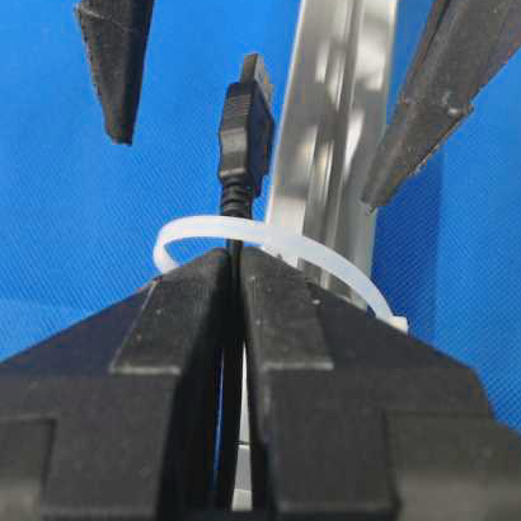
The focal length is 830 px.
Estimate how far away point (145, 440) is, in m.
0.073
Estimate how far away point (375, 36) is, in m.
0.237
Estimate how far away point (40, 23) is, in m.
0.282
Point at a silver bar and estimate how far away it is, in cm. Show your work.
Position in the image: (333, 123)
Edge pixels: (289, 87), (386, 97)
Apparent span = √((386 − 289)² + (97 − 87)²) = 98 px
Real span ≈ 2.7 cm
Depth = focal length × real span ÷ apparent span = 830 × 2.7 ÷ 98 = 22.9 cm
